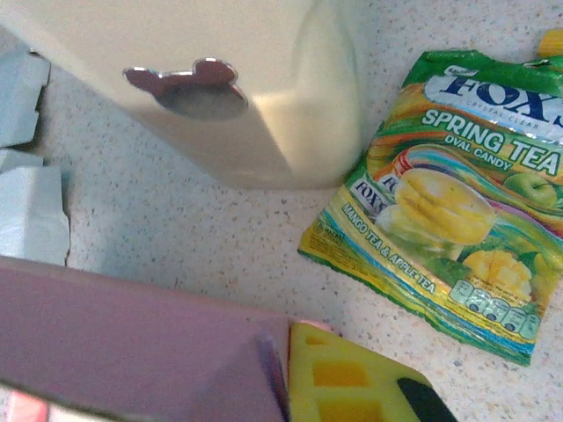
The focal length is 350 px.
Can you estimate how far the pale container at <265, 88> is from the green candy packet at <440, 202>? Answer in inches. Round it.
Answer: 4 inches
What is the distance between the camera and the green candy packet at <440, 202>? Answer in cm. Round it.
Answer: 18 centimeters
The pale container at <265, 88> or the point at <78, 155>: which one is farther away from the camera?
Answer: the point at <78, 155>
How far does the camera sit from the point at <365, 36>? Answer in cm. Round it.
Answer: 27 centimeters
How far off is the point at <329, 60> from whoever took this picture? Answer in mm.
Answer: 127 millimeters
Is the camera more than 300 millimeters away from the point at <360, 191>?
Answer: no
